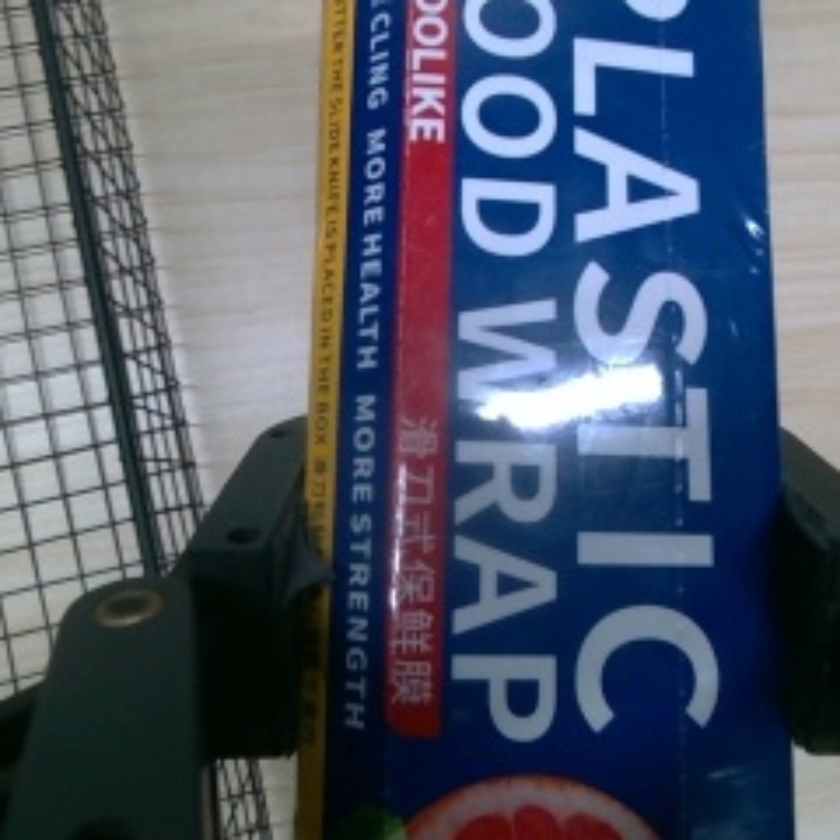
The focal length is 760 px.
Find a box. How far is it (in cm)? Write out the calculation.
Position in the image: (547, 463)
Edges: (313, 418), (775, 418)
Apparent size = 775 − 313 = 462 px
True size ≈ 5.0 cm
Depth = focal length × true size / apparent size = 760 × 5.0 / 462 = 8.2 cm
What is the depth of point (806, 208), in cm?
27.0
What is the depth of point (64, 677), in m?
0.058
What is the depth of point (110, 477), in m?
0.238
